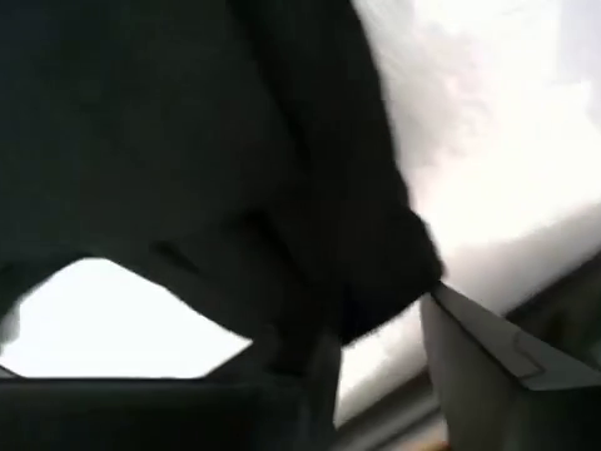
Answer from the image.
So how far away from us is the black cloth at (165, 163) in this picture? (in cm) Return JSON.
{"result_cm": 13.9}
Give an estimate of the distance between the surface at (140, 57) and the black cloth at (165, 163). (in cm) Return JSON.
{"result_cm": 3.3}
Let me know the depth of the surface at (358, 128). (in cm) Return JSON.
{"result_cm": 13.0}
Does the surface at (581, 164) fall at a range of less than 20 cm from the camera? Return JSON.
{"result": true}
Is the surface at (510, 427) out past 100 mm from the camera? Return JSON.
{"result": false}
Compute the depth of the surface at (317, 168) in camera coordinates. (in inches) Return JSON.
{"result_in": 5.4}
